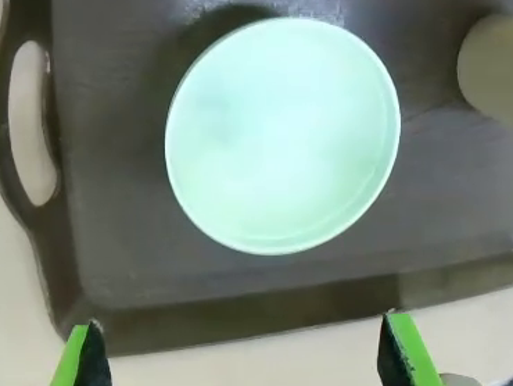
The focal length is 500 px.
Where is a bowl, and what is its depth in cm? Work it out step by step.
Pixel: (282, 136)
Edge pixels: (165, 136), (400, 136)
Span in pixels = 400 - 165 = 235 px
True span ≈ 11.4 cm
Distance from the camera = focal length × true span / span in pixels = 500 × 11.4 / 235 = 24.3 cm
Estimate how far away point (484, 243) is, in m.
0.382
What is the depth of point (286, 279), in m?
0.333
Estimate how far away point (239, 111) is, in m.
0.242
